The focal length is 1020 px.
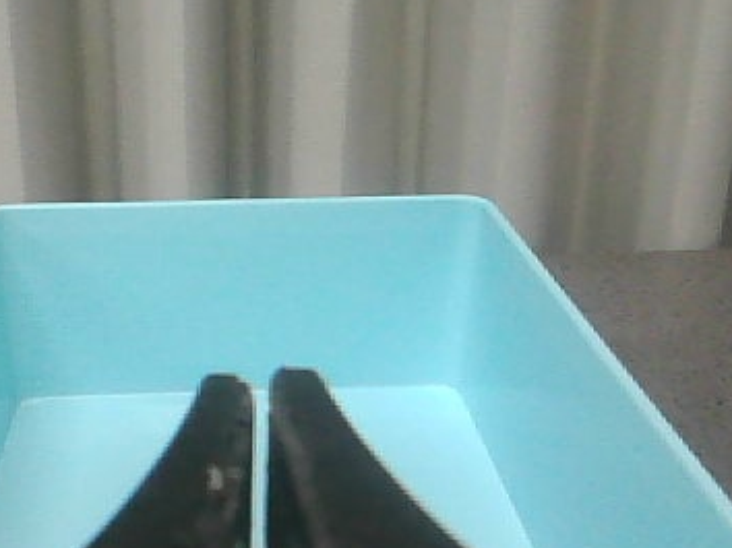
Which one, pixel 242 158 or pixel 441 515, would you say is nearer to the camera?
pixel 441 515

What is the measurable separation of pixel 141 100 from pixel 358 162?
151 millimetres

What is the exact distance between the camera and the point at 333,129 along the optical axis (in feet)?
2.180

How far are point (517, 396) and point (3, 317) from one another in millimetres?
236

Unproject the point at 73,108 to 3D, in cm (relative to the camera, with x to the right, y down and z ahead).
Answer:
(-19.5, -11.0, 65.9)

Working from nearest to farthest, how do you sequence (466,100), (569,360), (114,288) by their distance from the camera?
(569,360) < (114,288) < (466,100)

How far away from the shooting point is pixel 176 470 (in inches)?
3.44

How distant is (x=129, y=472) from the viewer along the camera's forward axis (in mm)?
445

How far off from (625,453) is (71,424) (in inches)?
10.28

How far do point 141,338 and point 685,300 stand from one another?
0.350m

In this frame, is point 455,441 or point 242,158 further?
point 242,158

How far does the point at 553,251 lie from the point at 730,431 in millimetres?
233

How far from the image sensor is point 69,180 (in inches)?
26.48

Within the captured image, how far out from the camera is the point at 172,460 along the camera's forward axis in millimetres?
90

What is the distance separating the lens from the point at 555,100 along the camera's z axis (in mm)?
689

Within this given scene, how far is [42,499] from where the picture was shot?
1.393 feet

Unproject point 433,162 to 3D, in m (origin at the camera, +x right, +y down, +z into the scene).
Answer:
(0.047, -0.079, 0.722)

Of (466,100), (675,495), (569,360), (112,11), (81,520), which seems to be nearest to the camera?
(675,495)

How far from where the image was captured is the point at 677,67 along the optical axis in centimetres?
69.5

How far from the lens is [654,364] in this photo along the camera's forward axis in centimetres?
58.2

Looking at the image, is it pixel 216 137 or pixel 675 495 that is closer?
pixel 675 495

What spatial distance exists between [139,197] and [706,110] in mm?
380

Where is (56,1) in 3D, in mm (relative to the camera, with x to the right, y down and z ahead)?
(-196, -173, 623)
